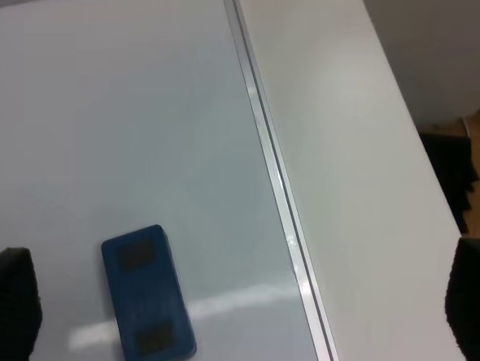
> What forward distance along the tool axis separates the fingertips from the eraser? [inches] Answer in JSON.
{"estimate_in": 9.4}
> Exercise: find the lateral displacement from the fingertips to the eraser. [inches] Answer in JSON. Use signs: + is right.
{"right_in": -2.9}
